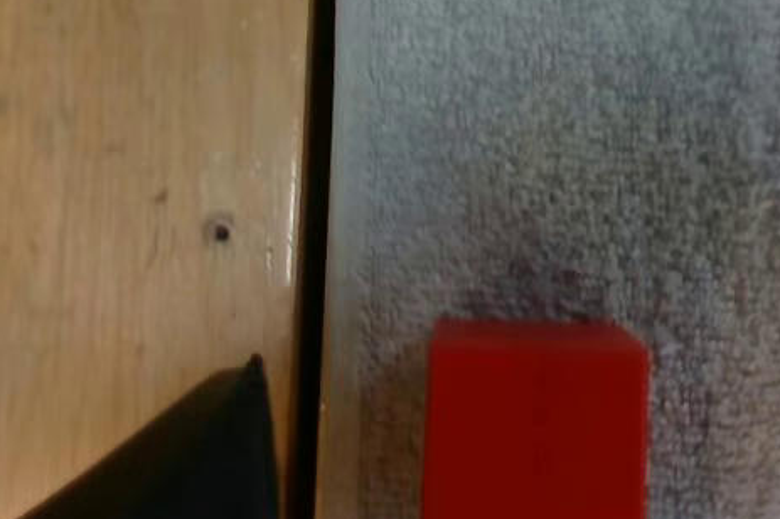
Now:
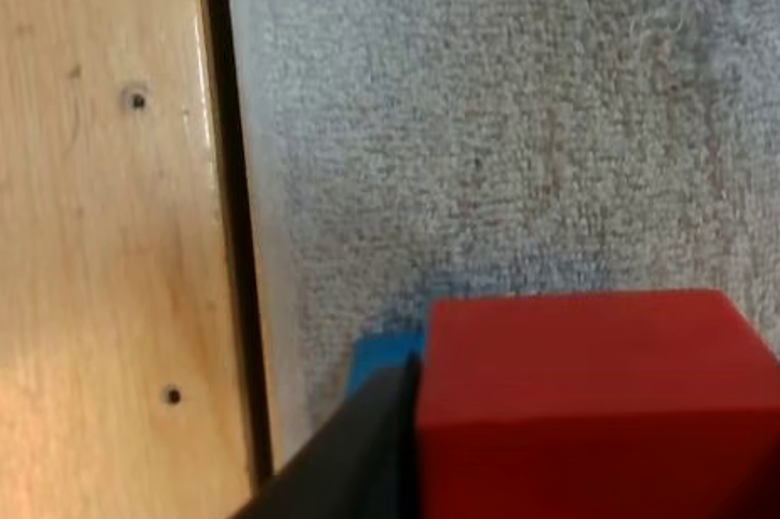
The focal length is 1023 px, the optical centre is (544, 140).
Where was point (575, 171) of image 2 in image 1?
[679, 348]
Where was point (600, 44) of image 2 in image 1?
[716, 212]
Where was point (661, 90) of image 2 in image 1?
[779, 267]
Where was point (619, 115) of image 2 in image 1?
[731, 291]
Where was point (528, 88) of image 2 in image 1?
[635, 253]
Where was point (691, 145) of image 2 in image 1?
out of view
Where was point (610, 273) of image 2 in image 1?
[712, 471]
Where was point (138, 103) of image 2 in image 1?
[222, 236]
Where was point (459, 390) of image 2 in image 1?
on the gripper
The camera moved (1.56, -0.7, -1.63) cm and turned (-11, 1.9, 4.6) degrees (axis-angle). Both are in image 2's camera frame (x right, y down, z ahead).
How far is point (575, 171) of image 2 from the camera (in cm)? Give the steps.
In image 1: (679, 348)
Lens distortion: small
Without the rotation = (679, 348) rotated by (11, -1.9, -4.6) degrees = (650, 139)
Shift in x = 650 - 575 = 75 px
Pixels from centre = 650 - 544 = 106 px
Depth = (focal length × move right - pixels from centre × move ahead) / shift = (1023 × 1.56 - 106 × (-1.63)) / 75 = (1595.88 - (-172.78)) / 75 = 1768.66 / 75 = 23.6 cm
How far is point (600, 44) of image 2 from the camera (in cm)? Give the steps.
In image 1: (716, 212)
Lens distortion: small
Without the rotation = (716, 212) rotated by (11, -1.9, -4.6) degrees = (679, 2)
Shift in x = 679 - 600 = 79 px
Pixels from centre = 679 - 544 = 135 px
Depth = (focal length × move right - pixels from centre × move ahead) / shift = (1023 × 1.56 - 135 × (-1.63)) / 79 = (1595.88 - (-220.05)) / 79 = 1815.93 / 79 = 23.0 cm
